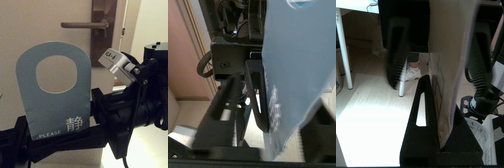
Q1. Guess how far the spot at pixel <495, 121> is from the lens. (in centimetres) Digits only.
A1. 24.7

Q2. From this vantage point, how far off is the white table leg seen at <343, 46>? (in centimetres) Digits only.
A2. 114.2

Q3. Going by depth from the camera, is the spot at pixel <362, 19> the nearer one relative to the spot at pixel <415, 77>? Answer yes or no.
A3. No

